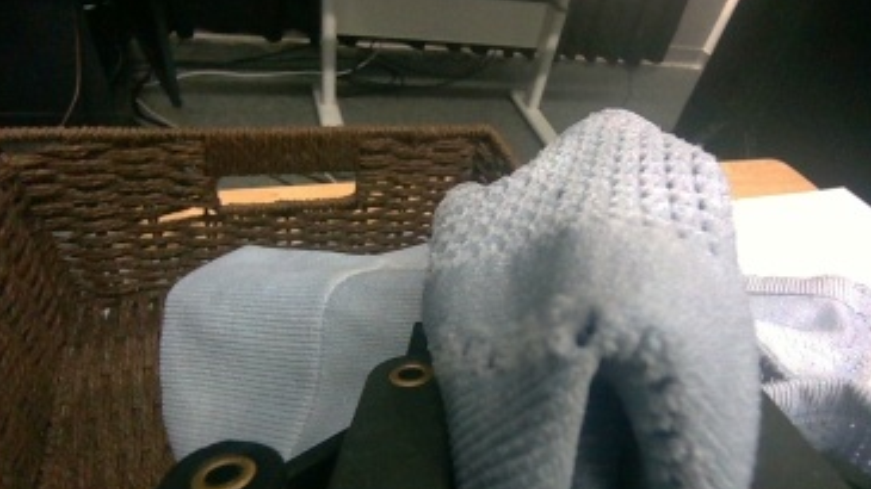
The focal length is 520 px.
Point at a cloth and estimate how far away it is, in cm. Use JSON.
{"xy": [597, 349], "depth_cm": 6.0}
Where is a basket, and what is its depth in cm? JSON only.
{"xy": [84, 230], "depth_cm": 28.4}
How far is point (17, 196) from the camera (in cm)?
25.0
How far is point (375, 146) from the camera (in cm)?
31.3
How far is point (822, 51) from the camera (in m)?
1.246
